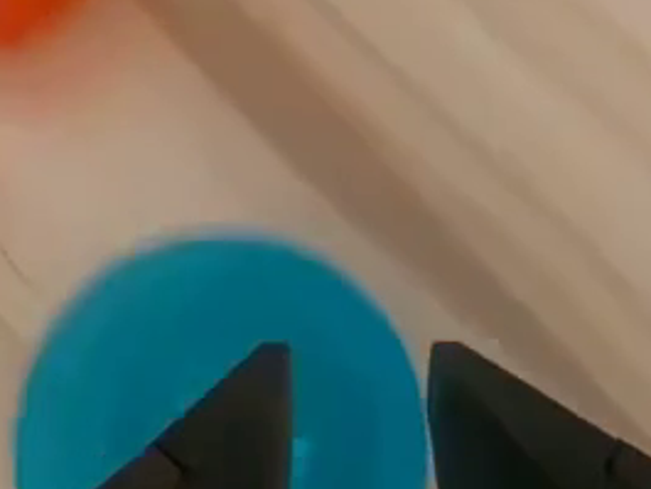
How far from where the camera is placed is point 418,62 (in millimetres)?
277

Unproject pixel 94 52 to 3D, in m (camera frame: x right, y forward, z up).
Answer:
(-0.085, 0.286, 0.070)

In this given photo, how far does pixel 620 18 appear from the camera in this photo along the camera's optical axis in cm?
27.6

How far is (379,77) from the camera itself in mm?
277

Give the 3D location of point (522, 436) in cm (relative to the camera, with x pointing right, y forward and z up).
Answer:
(1.9, 7.8, -1.9)

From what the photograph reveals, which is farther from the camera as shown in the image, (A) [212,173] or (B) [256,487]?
(A) [212,173]

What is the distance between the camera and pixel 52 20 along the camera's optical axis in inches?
11.38

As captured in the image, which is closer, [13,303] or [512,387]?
[512,387]

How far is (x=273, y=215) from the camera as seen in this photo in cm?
27.1

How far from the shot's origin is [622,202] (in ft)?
0.867

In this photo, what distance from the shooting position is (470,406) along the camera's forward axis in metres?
0.088

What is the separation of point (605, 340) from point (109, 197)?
172mm

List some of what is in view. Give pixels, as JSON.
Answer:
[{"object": "blue bowl", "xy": [143, 367]}]

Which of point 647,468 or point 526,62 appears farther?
point 526,62

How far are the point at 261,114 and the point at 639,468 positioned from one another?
0.221 meters

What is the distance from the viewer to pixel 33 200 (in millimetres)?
277

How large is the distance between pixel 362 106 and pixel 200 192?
6.3 centimetres

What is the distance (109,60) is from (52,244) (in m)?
0.070
